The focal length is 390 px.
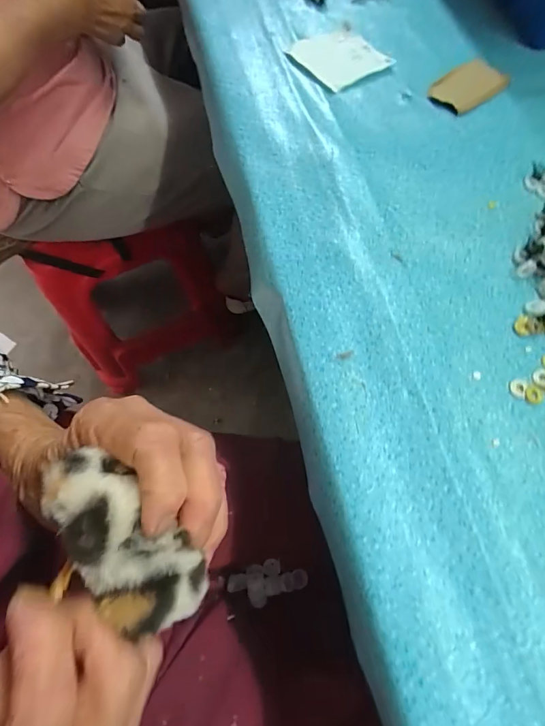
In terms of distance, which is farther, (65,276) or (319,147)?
(65,276)

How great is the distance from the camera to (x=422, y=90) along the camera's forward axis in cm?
35.8

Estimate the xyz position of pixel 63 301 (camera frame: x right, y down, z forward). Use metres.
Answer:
(-0.410, -0.121, 0.763)

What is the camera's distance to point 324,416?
9.49 inches

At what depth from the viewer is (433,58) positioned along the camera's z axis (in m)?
0.370

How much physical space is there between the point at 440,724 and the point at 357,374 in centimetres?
17.8

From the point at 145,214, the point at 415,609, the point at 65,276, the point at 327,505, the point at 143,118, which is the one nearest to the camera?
the point at 415,609

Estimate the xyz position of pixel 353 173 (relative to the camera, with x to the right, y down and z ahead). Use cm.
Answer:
(6.4, -15.1, 30.9)

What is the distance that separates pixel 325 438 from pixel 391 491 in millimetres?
47

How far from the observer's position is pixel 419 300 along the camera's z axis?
26.7 centimetres

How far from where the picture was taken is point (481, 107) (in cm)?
34.4

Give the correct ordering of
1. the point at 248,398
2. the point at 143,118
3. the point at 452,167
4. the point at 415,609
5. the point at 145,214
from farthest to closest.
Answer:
the point at 248,398, the point at 145,214, the point at 143,118, the point at 452,167, the point at 415,609

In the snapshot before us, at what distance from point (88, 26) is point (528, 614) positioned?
2.169ft

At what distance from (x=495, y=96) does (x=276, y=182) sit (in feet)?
0.737

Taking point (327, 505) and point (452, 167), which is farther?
point (452, 167)

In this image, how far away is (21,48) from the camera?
348mm

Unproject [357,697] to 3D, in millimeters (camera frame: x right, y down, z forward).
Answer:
(69, 269, 312)

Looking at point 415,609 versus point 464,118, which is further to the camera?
point 464,118

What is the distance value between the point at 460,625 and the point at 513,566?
0.042 metres

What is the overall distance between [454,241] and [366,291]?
0.085m

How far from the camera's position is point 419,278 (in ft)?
0.905

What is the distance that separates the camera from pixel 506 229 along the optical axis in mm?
293

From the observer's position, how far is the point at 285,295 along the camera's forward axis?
27.6 cm
